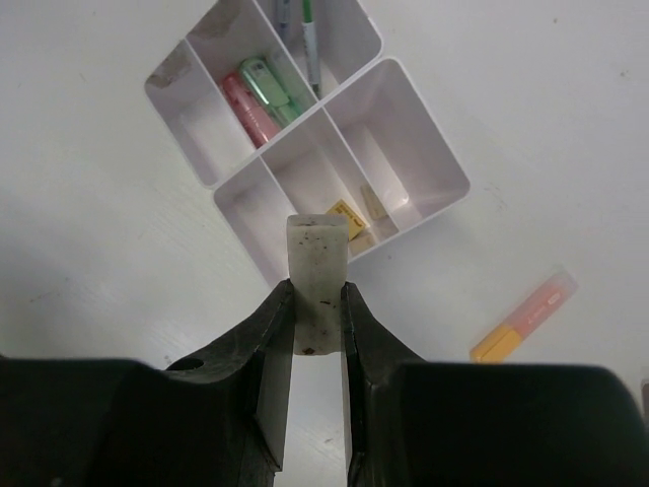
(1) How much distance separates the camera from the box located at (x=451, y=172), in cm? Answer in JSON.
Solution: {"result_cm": 24.5}
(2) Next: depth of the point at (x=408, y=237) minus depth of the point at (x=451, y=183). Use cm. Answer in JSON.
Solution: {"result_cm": 11.4}
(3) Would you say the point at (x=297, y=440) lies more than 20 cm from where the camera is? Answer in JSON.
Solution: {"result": true}
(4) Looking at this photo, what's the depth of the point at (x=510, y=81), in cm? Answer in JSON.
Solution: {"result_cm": 36.8}
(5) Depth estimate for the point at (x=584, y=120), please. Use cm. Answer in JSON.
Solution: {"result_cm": 37.1}
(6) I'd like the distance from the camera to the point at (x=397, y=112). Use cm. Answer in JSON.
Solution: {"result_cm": 26.9}
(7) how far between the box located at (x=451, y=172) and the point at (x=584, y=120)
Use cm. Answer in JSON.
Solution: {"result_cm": 22.0}
